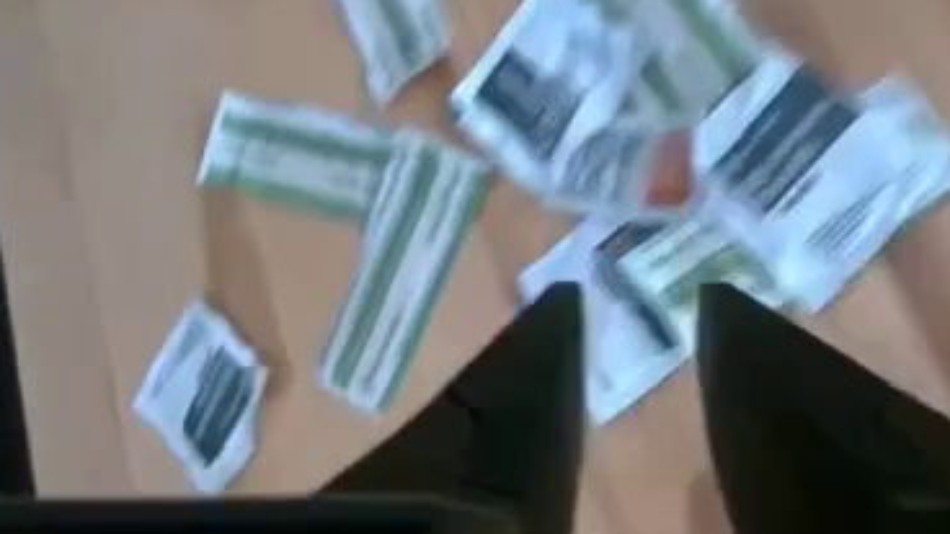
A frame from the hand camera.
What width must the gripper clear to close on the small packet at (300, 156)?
3.4 cm

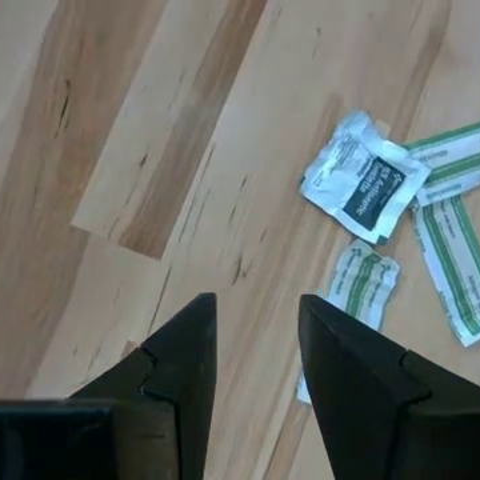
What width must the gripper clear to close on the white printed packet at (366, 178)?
5.4 cm

